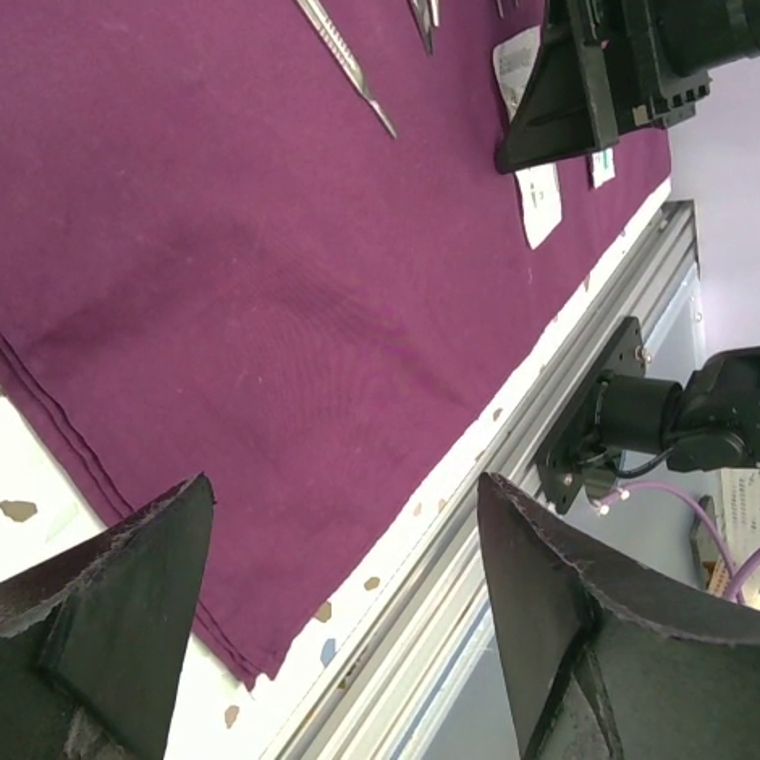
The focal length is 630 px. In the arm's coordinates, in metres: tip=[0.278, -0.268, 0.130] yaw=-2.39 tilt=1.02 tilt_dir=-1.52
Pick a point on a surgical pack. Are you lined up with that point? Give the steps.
Surgical pack: at (540, 204)
Going straight down, the gripper lands at: (120, 414)
Gap right in the image ~ 0.306 m
Gap up in the image ~ 0.106 m
Image right, in the arm's axes = (cos(yaw), sin(yaw)) = (cos(-2.39), sin(-2.39)) = (-0.731, -0.683)
Image up, in the arm's axes = (-sin(yaw), cos(yaw)) = (0.683, -0.731)
Move = gap right * image right + gap up * image up = 0.306 * (-0.731, -0.683) + 0.106 * (0.683, -0.731) = (-0.151, -0.286) m
Goal = tip + move = (0.278, -0.268) + (-0.151, -0.286) = (0.127, -0.554) m
Distance to move = sqrt((-0.151)**2 + (-0.286)**2) = 0.323 m
Lined up (within 0.02 m)? 0.323 >= 0.02, so no
